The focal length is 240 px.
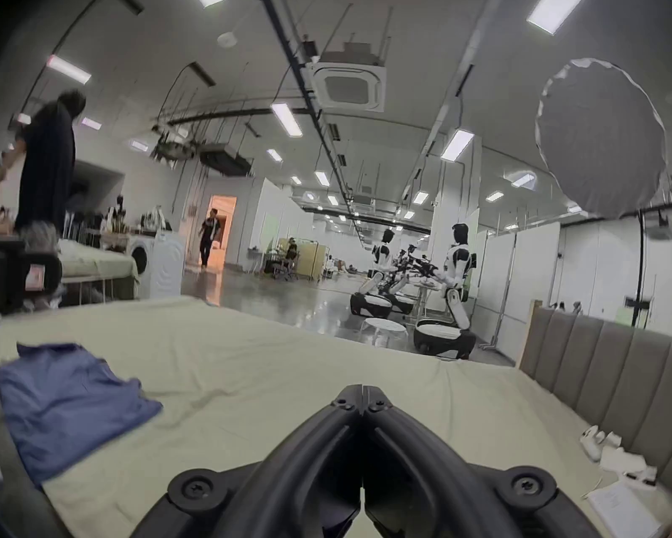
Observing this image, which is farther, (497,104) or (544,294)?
(497,104)

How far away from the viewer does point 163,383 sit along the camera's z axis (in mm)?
425

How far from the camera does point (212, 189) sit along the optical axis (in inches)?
294.98

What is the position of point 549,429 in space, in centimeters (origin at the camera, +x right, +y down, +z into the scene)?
(59.8, 44.7, 38.5)

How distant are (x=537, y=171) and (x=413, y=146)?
4.33 m

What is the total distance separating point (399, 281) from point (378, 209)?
173.48 inches

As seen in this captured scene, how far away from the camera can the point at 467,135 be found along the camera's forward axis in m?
3.33

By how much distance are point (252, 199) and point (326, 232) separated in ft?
9.11

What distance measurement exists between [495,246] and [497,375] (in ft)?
11.30

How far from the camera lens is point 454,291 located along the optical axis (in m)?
2.48

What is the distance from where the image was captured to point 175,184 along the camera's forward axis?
6658 mm

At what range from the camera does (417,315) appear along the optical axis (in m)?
4.79

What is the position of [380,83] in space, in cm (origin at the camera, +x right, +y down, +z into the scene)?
(51.4, -249.9, 257.0)

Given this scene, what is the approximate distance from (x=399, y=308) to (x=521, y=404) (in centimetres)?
443.7

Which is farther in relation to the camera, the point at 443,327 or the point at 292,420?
the point at 443,327

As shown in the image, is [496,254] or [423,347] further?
[496,254]

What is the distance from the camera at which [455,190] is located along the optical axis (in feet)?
19.19

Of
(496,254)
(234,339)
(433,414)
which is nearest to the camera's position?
(433,414)

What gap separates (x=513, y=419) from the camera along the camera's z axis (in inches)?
18.50

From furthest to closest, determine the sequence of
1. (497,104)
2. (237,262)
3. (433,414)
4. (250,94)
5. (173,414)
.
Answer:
(237,262), (250,94), (497,104), (433,414), (173,414)

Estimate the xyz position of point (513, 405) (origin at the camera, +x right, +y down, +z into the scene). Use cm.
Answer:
(58.3, 44.6, 55.5)

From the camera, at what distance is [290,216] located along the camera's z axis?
8.50m

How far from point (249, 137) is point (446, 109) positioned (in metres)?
7.09
